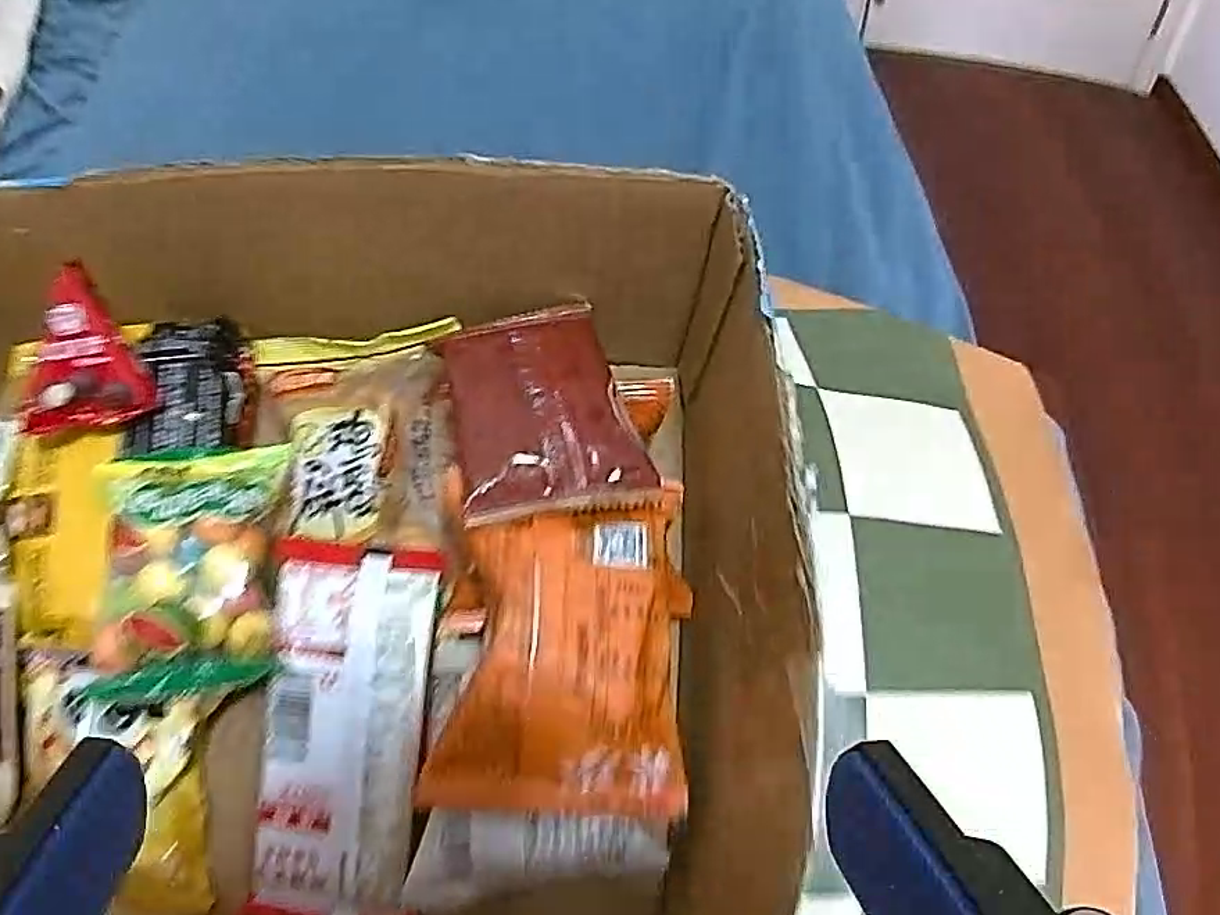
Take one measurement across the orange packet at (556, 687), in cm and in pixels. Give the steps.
Actual span: about 9.3 cm
Endpoints: (550, 811), (566, 510)
Span in pixels = sqrt((566 - 550)^2 + (811 - 510)^2) = 301 px
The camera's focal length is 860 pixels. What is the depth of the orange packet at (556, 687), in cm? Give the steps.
Distance from the camera = focal length * actual span / span in pixels = 860 * 9.3 / 301 = 26.6 cm
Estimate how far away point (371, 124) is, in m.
0.93
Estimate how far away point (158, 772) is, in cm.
27.1
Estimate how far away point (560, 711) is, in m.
0.25
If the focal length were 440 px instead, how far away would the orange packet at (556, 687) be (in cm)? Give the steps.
Distance from the camera = focal length * actual span / span in pixels = 440 * 9.3 / 301 = 13.6 cm
